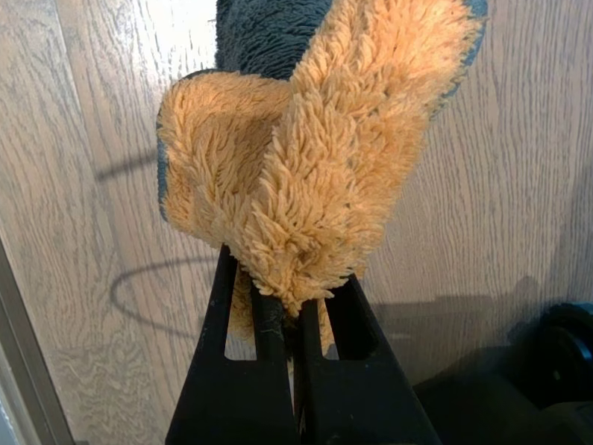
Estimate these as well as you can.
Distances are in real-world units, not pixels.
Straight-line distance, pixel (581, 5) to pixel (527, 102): 88 mm.
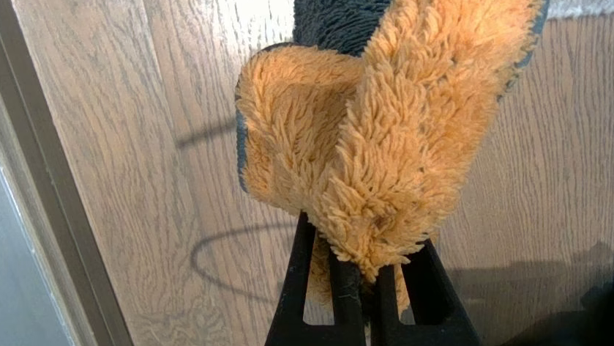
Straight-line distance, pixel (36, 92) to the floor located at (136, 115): 96 mm.
